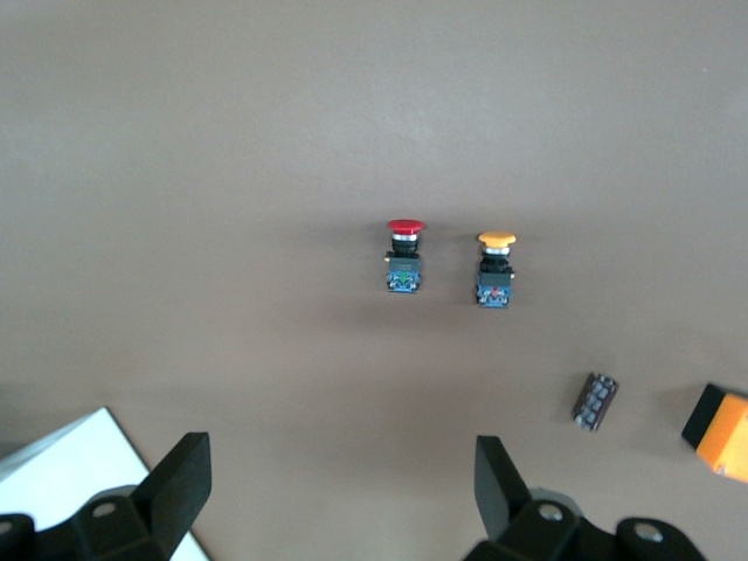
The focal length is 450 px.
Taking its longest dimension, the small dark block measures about sixty-seven millimetres.
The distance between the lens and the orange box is four hundred eighty-five millimetres.
